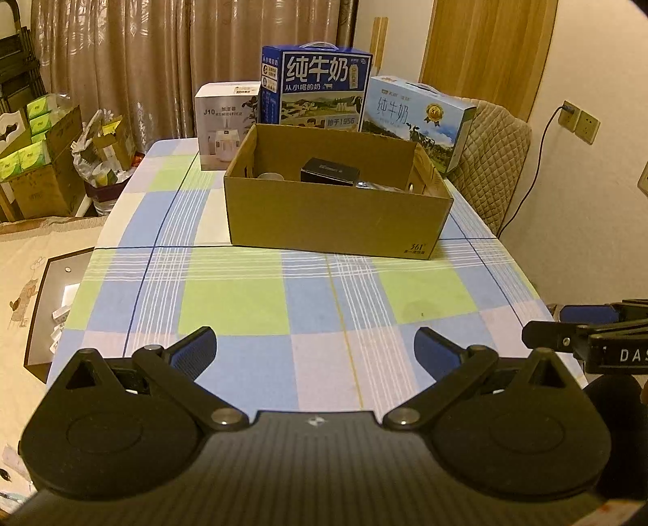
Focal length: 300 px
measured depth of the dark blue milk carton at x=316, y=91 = 56.3 cm
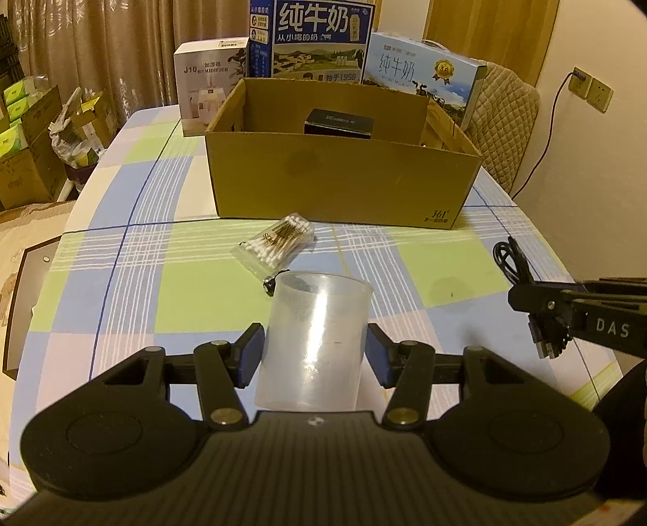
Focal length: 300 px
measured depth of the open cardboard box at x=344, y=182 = 35.0 cm
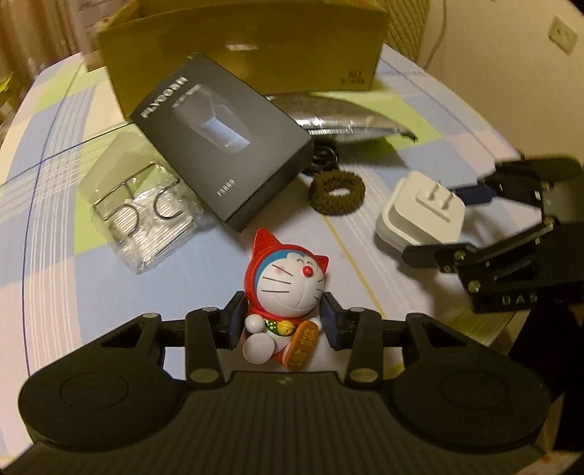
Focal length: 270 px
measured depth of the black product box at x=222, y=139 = 16.7 cm
